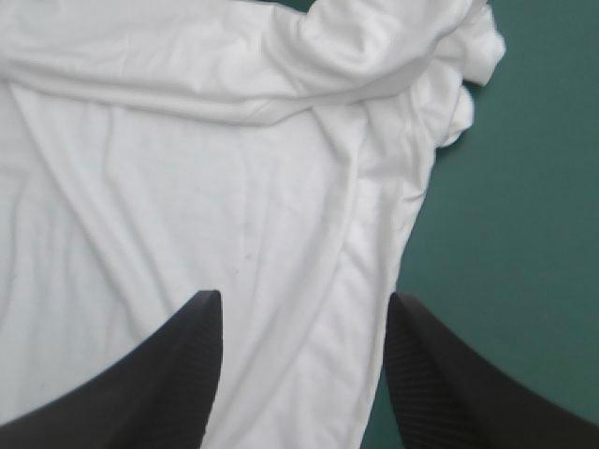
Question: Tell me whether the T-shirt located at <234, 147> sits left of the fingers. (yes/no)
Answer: Yes

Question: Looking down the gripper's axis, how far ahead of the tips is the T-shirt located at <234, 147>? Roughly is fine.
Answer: The forward distance from the fingertips along the approach axis to the T-shirt located at <234, 147> is 27 centimetres.

